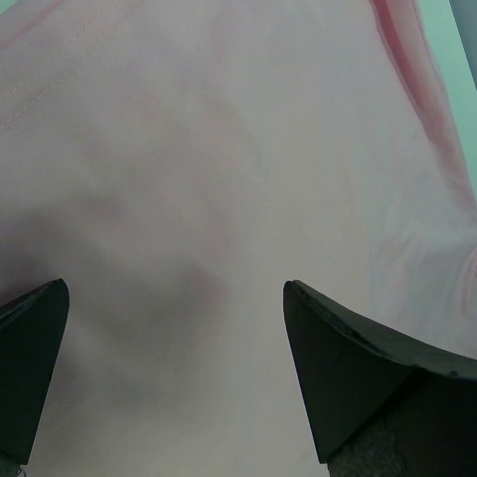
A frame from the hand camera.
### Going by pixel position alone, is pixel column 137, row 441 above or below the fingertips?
below

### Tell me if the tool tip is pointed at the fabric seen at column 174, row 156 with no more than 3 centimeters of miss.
yes

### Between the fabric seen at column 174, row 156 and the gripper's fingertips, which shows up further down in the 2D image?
the gripper's fingertips

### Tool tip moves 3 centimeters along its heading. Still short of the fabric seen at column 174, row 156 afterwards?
yes

